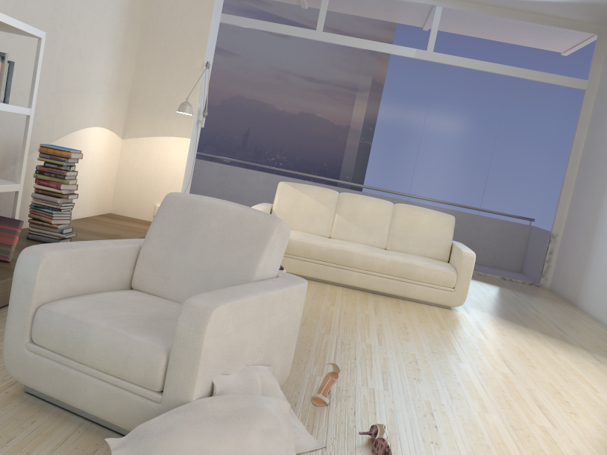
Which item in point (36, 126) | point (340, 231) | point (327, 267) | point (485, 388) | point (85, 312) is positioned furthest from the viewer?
point (340, 231)

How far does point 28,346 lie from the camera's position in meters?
2.57

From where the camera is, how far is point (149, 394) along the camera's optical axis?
2330mm

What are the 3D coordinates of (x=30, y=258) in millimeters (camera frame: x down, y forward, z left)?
(121, 2573, 1064)

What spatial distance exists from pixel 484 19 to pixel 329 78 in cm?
639

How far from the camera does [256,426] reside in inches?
88.8

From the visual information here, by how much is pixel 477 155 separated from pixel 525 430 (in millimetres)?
6265

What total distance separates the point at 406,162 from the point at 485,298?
8.65ft

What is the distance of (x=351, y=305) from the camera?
217 inches

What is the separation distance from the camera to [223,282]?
2.85 m

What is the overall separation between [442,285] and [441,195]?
129 inches

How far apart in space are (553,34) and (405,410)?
772cm

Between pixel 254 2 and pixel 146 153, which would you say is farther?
pixel 254 2

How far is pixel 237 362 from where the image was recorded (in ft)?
8.17

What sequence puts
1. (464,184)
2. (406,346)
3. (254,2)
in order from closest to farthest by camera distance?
1. (406,346)
2. (464,184)
3. (254,2)

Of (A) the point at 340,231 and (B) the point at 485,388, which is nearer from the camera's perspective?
(B) the point at 485,388

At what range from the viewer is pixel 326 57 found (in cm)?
1520

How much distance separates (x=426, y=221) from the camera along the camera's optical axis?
22.1 ft

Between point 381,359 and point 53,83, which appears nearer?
point 381,359

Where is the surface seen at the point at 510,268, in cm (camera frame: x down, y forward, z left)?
(58, 922, -288)

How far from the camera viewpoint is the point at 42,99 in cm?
503

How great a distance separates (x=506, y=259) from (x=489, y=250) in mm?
262

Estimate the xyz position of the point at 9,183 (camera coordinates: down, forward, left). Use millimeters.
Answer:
(-261, 3941, 1759)
